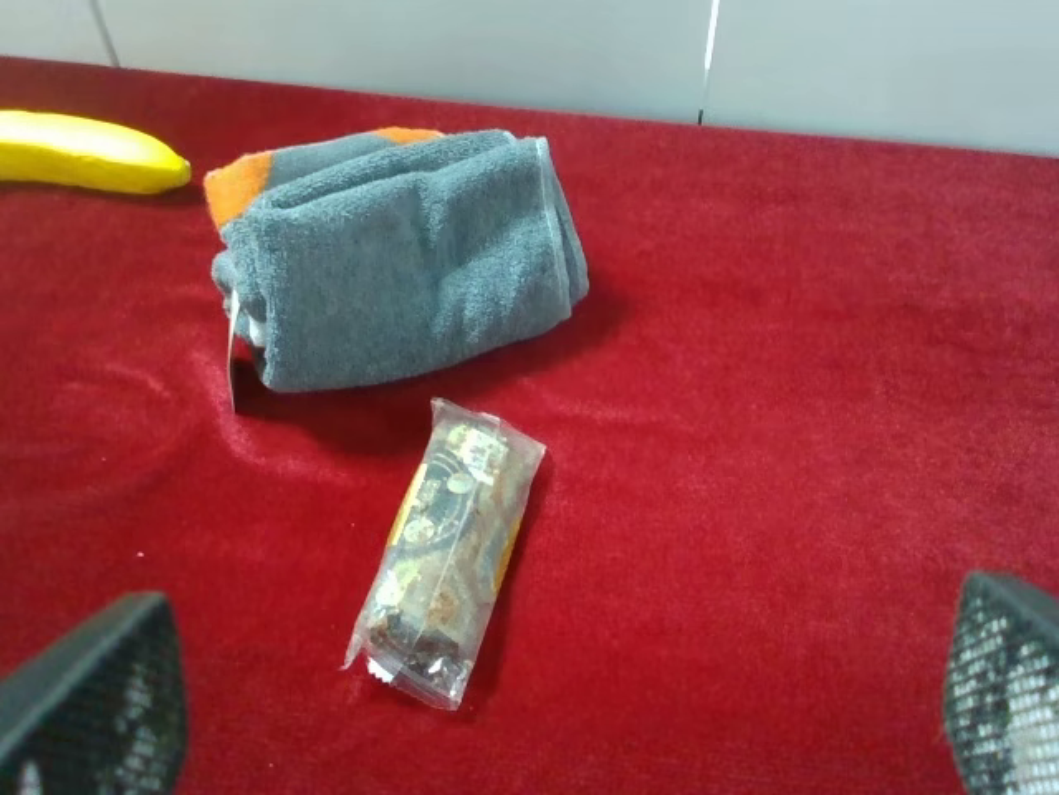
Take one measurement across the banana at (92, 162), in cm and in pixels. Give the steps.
Real span ≈ 3.8 cm
Edge pixels: (90, 187), (97, 121)
Span in the image = √((97 - 90)² + (187 - 121)²) = 66 px
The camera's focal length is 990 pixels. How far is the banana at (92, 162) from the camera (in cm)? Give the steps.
Distance = focal length · real span / span in the image = 990 · 3.8 / 66 = 57.0 cm
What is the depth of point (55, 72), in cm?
69.8
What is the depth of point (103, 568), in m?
0.439
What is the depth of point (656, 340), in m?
0.528
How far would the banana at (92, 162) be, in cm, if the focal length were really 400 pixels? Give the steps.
Distance = focal length · real span / span in the image = 400 · 3.8 / 66 = 23.0 cm
